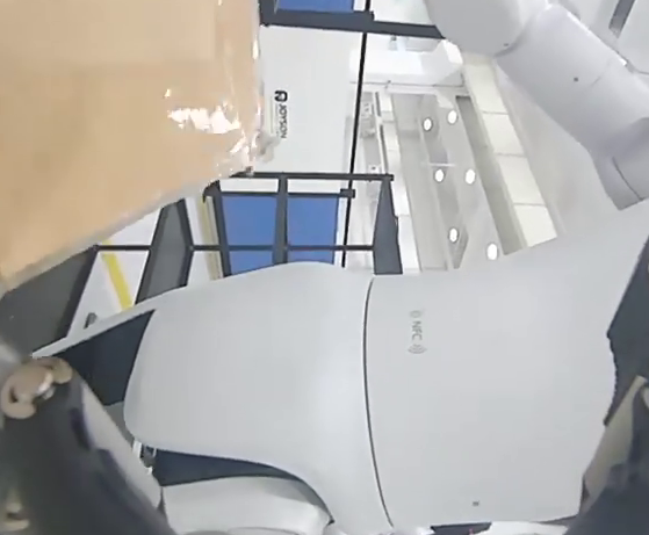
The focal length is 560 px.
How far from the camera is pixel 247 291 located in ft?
1.62

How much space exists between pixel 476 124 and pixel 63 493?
6345mm

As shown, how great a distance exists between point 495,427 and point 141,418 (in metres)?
0.26

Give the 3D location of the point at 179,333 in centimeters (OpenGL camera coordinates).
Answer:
(-11.9, -5.4, -47.7)

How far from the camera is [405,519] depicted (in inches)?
16.66

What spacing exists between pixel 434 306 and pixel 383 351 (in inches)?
2.15

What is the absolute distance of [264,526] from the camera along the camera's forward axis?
0.42 meters

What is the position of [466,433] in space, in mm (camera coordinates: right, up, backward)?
(102, -119, -402)

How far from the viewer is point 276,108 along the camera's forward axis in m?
3.34

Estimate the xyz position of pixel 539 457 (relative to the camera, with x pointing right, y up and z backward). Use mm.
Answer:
(151, -134, -390)

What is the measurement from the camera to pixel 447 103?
6132 millimetres

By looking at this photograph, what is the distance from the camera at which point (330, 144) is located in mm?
3585

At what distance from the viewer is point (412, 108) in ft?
20.15

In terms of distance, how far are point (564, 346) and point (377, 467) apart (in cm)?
16.1

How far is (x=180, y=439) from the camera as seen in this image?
42.7cm

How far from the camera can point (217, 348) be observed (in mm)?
460
